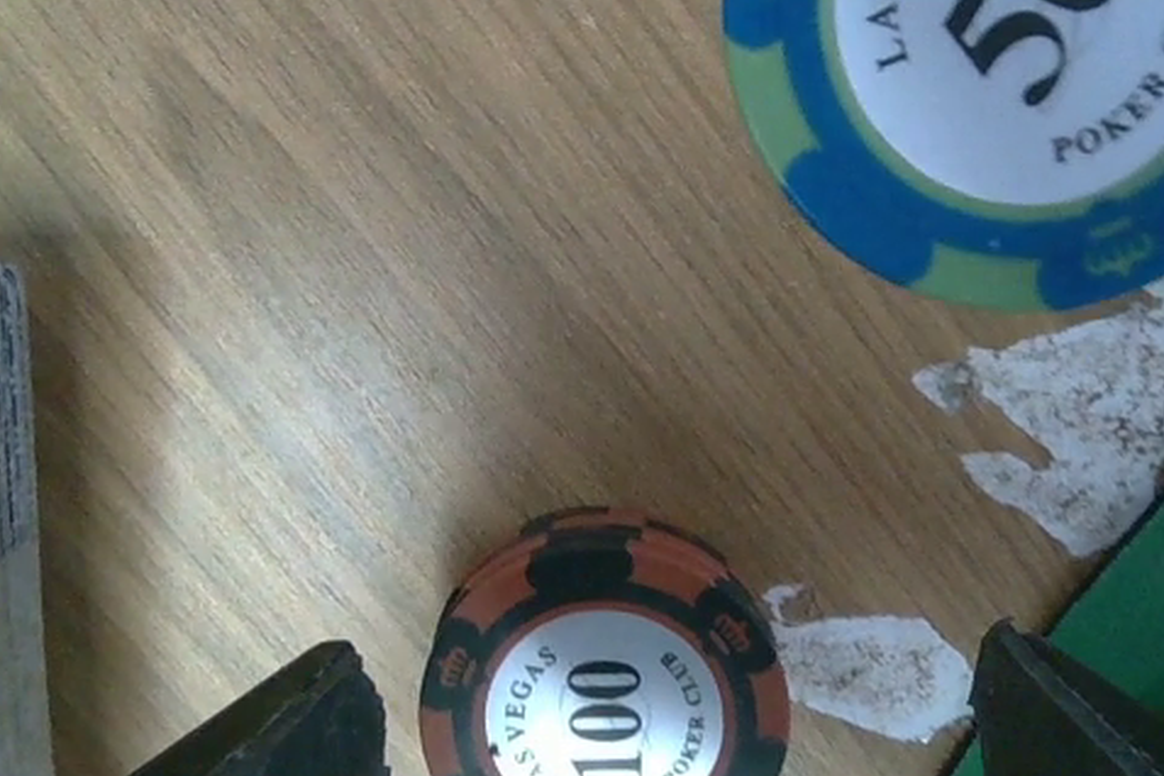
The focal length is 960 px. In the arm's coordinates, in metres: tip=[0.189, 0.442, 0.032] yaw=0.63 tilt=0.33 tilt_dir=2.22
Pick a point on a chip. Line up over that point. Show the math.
Chip: at (1038, 6)
Spot straight below the gripper: (679, 670)
Gap right in the image ≈ 0.024 m
Gap up in the image ≈ 0.060 m
Image right, in the arm's axes = (cos(yaw), sin(yaw)) = (cos(0.63), sin(0.63)) = (0.808, 0.589)
Image up, in the arm's axes = (-sin(yaw), cos(yaw)) = (-0.589, 0.808)
Move = gap right * image right + gap up * image up = 0.024 * (0.808, 0.589) + 0.060 * (-0.589, 0.808) = (-0.016, 0.063) m
New position = tip + move = (0.189, 0.442) + (-0.016, 0.063) = (0.173, 0.505) m
Length of the move = sqrt((-0.016)^2 + 0.063^2) = 0.065 m
Already lined up (within 0.02 m)? 0.065 >= 0.02, so no
